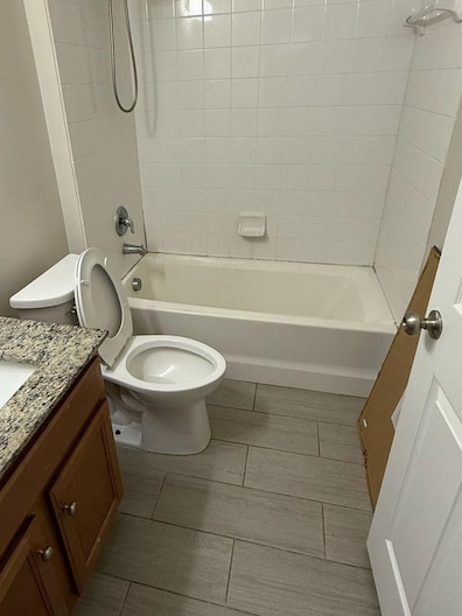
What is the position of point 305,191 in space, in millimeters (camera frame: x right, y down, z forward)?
(398, -652, 2250)

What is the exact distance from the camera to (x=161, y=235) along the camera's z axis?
8.23 feet

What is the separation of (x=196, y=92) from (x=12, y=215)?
1.24 metres

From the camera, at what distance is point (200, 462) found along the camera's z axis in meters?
1.68

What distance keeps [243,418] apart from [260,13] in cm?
193

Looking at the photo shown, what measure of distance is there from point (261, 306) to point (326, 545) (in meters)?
1.30

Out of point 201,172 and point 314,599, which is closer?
point 314,599

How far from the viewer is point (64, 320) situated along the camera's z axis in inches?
54.7

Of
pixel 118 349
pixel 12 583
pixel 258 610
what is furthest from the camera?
pixel 118 349

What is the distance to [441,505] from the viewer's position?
89 centimetres

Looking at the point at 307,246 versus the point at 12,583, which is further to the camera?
the point at 307,246

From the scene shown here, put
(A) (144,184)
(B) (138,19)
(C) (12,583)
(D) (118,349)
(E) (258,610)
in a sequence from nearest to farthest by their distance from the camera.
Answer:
(C) (12,583) → (E) (258,610) → (D) (118,349) → (B) (138,19) → (A) (144,184)

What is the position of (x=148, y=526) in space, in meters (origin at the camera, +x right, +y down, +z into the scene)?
(-0.30, 0.76, 1.45)

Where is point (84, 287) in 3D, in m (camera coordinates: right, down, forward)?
(-0.52, -0.08, 1.36)

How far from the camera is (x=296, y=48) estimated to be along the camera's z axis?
1935 millimetres

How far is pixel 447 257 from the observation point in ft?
2.90

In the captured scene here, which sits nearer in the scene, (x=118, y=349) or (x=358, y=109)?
(x=118, y=349)

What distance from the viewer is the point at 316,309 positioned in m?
2.41

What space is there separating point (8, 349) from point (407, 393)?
1.01 meters

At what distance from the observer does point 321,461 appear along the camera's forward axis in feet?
5.64

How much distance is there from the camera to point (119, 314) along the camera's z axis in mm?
1637

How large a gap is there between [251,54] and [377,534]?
6.82ft

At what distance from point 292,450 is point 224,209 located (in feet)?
4.45
